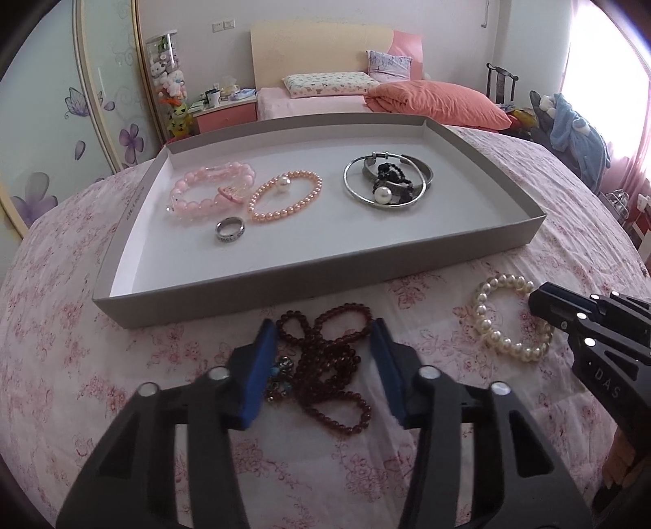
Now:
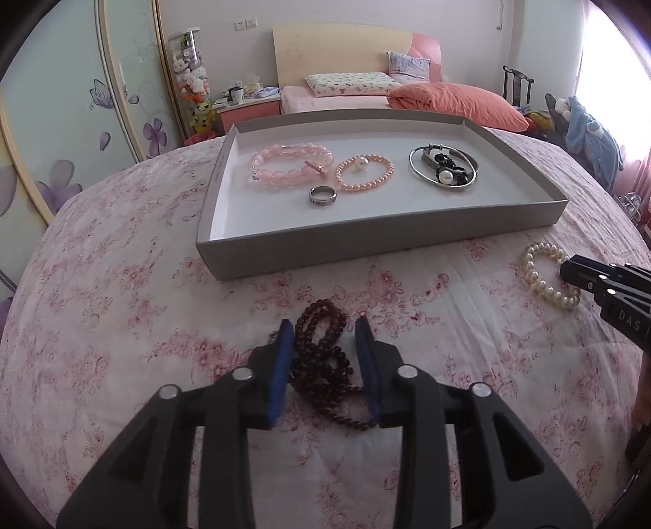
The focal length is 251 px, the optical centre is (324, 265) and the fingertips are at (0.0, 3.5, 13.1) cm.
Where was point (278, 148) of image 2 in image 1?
[203, 170]
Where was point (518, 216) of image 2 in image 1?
[473, 243]
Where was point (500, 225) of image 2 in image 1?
[447, 255]
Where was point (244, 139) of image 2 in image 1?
[179, 160]
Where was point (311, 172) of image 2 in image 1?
[223, 201]
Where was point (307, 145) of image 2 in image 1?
[233, 164]
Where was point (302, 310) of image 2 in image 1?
[188, 368]
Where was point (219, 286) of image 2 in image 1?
[126, 334]
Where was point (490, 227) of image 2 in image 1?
[434, 260]
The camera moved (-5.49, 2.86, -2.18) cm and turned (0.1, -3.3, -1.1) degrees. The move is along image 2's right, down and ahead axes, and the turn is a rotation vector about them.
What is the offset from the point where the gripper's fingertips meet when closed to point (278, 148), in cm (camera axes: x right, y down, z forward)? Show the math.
Same point in image 1: (203, 170)
Lens distortion: too large to triangulate
Depth ≈ 23.8 cm
Right of the camera ≈ -4.8 cm
Down from the camera ≈ -12.2 cm
From the fingertips = (right, down, depth) − fingertips = (-4.8, -12.2, 23.8) − (0.0, 3.5, 13.1) = (-4.8, -15.7, 10.7) cm
Between the fingers? no
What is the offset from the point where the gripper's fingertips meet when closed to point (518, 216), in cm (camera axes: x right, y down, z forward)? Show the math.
Same point in image 1: (473, 243)
Lens distortion: too large to triangulate
Depth ≈ 15.2 cm
Right of the camera ≈ 15.4 cm
Down from the camera ≈ -3.9 cm
From the fingertips = (right, down, depth) − fingertips = (15.4, -3.9, 15.2) − (0.0, 3.5, 13.1) = (15.4, -7.4, 2.1) cm
Between the fingers? no
